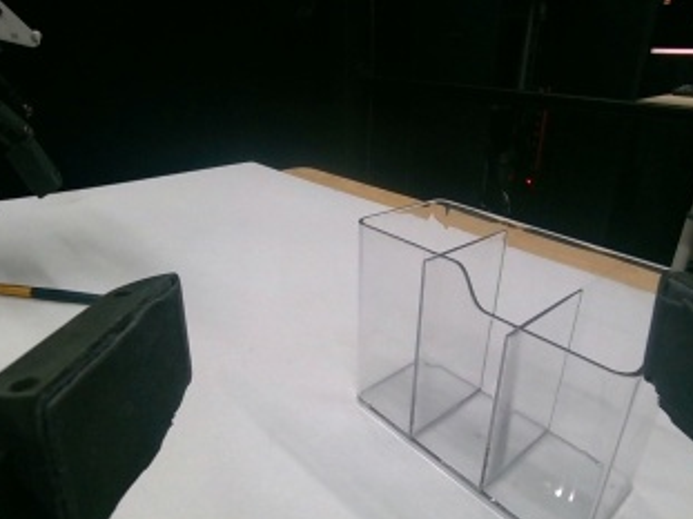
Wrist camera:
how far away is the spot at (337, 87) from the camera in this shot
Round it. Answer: About 156 centimetres from the camera.
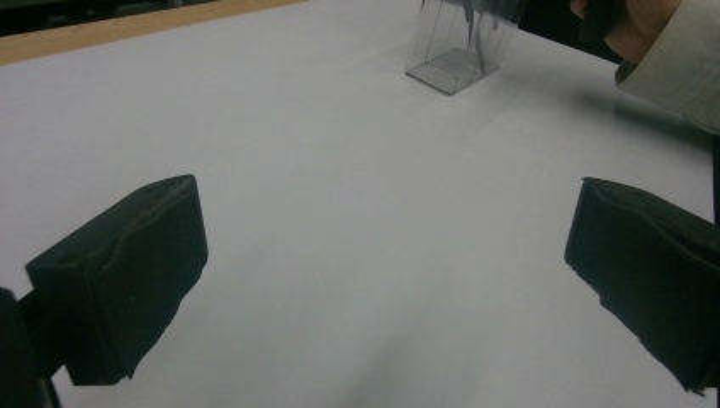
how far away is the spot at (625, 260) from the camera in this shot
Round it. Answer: About 7 centimetres from the camera.
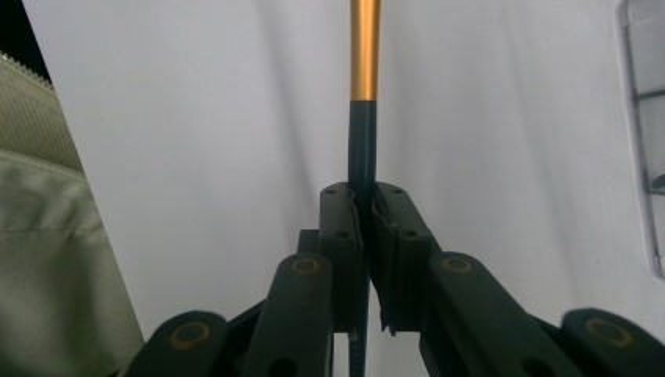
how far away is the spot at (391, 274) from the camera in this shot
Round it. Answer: About 8 centimetres from the camera.
